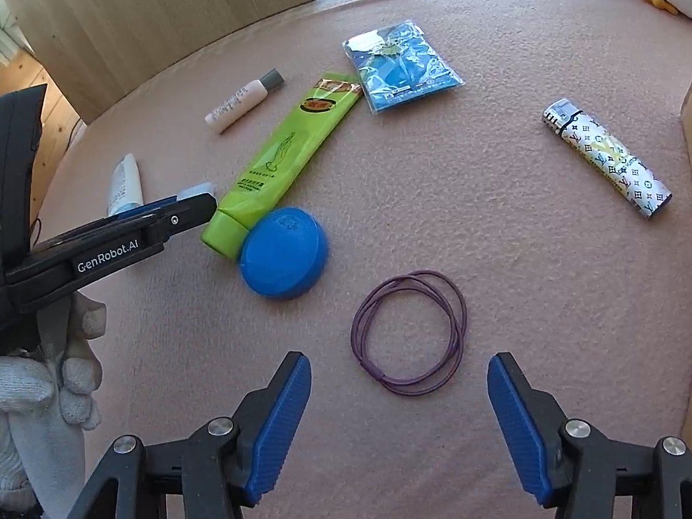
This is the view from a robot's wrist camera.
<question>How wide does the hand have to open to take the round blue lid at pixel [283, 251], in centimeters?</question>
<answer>4.9 centimeters</answer>
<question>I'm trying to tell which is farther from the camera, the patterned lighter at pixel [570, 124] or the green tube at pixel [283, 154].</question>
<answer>The green tube</answer>
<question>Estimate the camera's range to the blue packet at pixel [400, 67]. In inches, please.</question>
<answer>8.3 inches</answer>
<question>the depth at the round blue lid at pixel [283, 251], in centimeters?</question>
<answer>17.3 centimeters</answer>
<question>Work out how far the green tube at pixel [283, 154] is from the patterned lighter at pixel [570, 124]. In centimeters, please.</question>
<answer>16.7 centimeters</answer>
